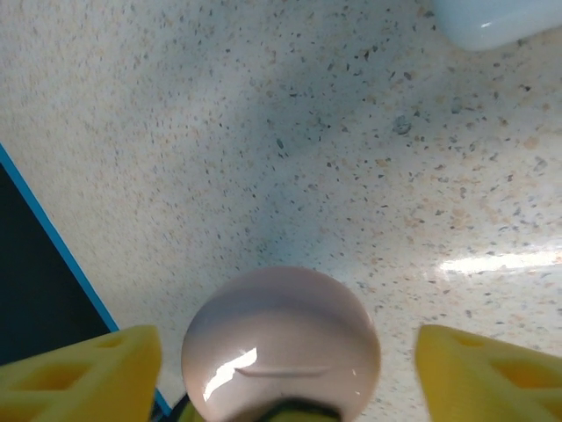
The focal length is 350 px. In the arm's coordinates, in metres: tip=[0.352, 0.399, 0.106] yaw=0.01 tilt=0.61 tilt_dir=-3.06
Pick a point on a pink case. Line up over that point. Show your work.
Pink case: pixel (281, 343)
Where the gripper would land: (287, 342)
Gap right in the picture ≈ 0.004 m
Gap up in the picture ≈ 0.010 m
Picture right, in the arm's axes = (cos(yaw), sin(yaw)) = (cos(0.01), sin(0.01)) = (1.000, 0.010)
Picture up, in the arm's axes = (-sin(yaw), cos(yaw)) = (-0.010, 1.000)
Move = gap right · picture right + gap up · picture up = 0.004 · (1.000, 0.010) + 0.010 · (-0.010, 1.000) = (0.004, 0.010) m
New position = tip + move = (0.352, 0.399) + (0.004, 0.010) = (0.356, 0.409) m
Distance to move = √(0.004² + 0.010²) = 0.011 m
Lined up before the move (within 0.02 m)? 0.011 < 0.02, so yes
